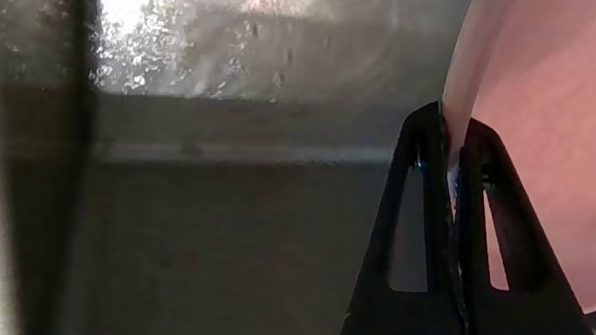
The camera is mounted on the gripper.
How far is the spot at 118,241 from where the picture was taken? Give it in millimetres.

371 mm

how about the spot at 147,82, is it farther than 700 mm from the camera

nope

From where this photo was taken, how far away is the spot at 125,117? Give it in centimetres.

42.5 cm

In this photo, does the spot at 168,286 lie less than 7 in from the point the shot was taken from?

nope

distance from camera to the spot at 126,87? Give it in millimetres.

419 mm

